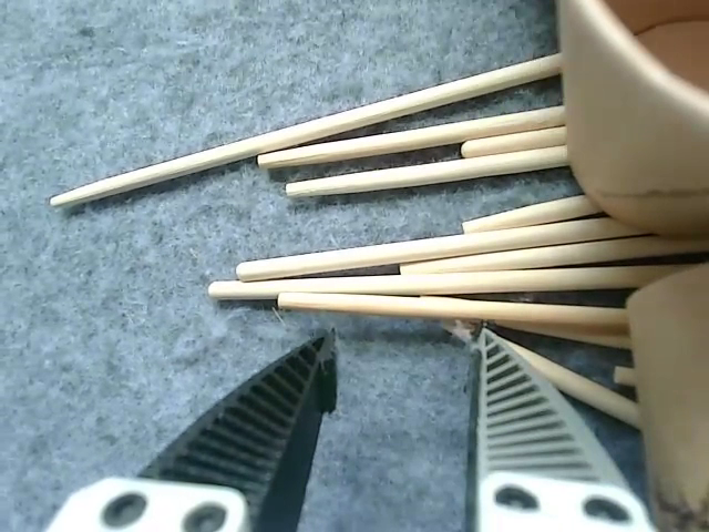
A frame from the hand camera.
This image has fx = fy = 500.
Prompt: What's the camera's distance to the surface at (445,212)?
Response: 5.6 inches

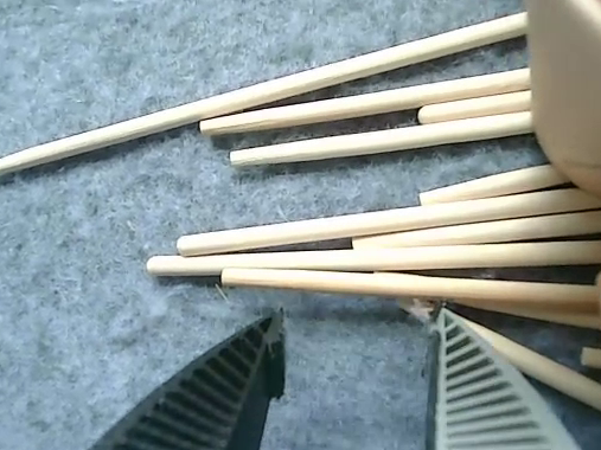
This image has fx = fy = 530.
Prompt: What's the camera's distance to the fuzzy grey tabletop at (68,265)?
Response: 6.3 inches

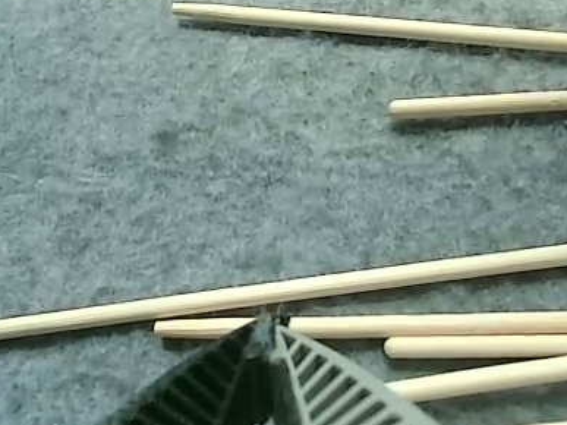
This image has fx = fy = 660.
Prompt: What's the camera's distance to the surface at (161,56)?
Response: 8.7 inches

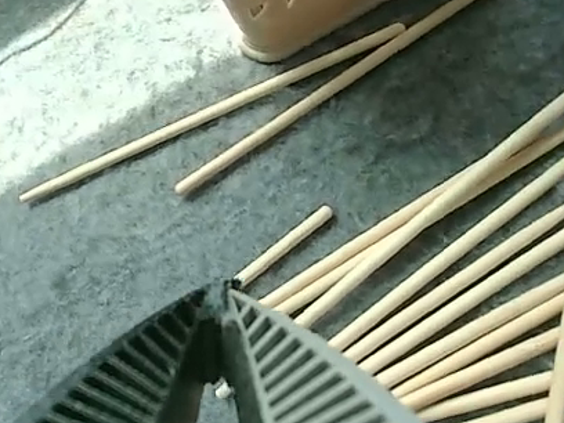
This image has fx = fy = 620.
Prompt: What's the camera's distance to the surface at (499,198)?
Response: 9.2 inches

